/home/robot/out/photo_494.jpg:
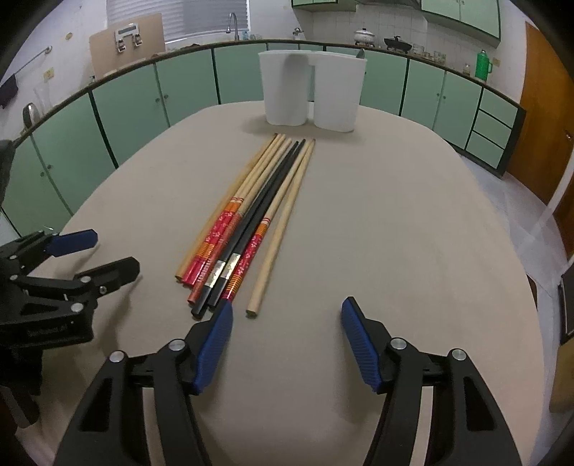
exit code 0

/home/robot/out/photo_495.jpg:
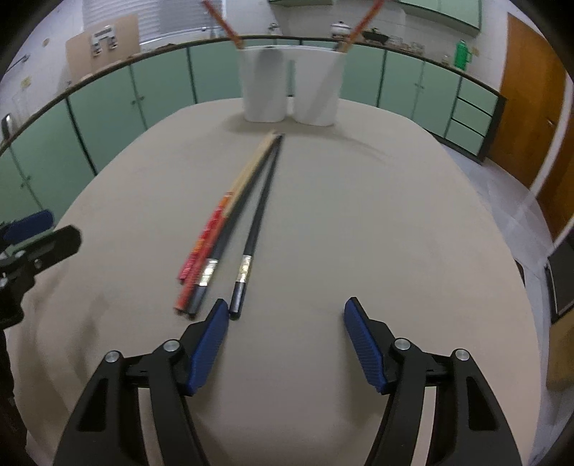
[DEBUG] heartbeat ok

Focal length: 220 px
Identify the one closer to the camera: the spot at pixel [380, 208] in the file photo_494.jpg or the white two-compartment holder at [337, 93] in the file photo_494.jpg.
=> the spot at pixel [380, 208] in the file photo_494.jpg
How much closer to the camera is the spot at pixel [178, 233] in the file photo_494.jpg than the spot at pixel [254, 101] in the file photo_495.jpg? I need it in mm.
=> 105 mm
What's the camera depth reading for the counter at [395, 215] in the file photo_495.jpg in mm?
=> roughly 172 mm
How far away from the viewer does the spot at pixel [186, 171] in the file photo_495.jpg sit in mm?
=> roughly 216 mm
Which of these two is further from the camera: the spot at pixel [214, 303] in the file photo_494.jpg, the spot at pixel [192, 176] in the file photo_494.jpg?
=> the spot at pixel [192, 176] in the file photo_494.jpg
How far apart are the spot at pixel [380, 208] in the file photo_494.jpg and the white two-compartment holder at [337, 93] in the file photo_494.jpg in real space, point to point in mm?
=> roughly 189 mm
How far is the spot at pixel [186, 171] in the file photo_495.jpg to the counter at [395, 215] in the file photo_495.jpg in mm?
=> roughly 216 mm
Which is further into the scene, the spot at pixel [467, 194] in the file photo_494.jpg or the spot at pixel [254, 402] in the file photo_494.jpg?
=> the spot at pixel [467, 194] in the file photo_494.jpg
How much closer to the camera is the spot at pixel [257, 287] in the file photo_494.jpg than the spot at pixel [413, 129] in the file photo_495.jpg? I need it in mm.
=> 189 mm
